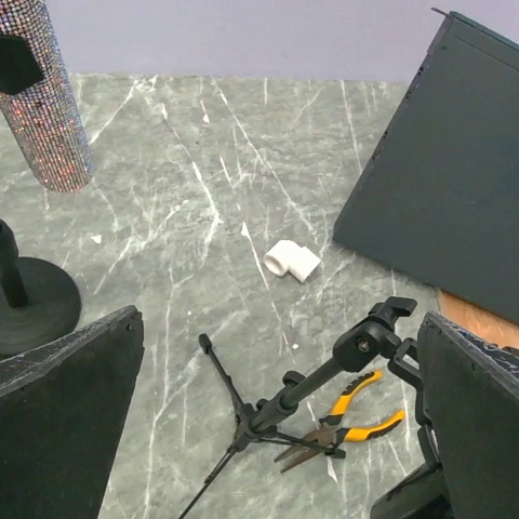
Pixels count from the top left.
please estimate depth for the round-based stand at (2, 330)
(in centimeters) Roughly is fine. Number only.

44

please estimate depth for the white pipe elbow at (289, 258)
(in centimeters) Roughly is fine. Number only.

57

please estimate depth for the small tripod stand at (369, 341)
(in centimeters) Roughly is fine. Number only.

24

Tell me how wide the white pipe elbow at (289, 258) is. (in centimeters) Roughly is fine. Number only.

6

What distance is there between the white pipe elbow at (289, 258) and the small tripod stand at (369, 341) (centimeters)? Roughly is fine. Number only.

34

